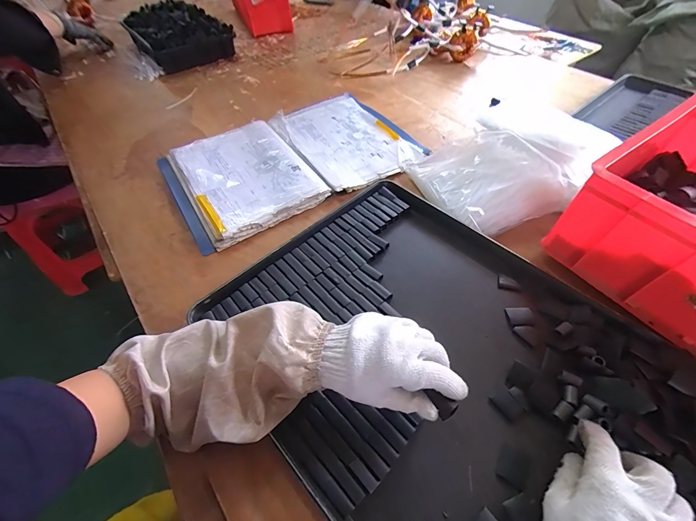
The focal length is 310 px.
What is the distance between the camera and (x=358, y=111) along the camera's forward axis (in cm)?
75.2

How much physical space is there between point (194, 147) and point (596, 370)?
75.4 centimetres

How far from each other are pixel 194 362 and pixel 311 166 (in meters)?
0.410

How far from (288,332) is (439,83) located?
2.728 ft

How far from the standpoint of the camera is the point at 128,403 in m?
0.303

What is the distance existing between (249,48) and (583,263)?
1.170 m

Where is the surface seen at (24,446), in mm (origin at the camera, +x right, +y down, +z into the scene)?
(-211, 122, 205)

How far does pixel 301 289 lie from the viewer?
1.434 ft

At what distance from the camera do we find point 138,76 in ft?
2.985

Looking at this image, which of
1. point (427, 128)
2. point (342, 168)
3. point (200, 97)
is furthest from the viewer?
point (200, 97)

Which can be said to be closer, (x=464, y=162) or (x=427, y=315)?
(x=427, y=315)

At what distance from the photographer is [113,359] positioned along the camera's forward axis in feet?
1.067

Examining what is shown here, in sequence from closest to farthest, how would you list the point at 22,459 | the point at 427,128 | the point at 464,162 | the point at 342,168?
the point at 22,459 < the point at 464,162 < the point at 342,168 < the point at 427,128

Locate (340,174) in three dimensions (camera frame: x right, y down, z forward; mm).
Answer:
(-15, -166, 605)

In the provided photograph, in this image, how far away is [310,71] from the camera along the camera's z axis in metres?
0.944

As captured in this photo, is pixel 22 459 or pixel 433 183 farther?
pixel 433 183

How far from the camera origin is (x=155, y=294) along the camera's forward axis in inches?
18.00

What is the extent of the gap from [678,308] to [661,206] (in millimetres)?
130

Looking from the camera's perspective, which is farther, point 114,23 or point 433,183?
point 114,23

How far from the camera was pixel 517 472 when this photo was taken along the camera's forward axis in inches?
12.25

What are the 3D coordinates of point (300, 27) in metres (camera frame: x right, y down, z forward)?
(-0.172, -0.848, 1.142)

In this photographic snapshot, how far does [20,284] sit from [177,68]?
1.225 m

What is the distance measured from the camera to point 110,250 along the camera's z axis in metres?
0.507
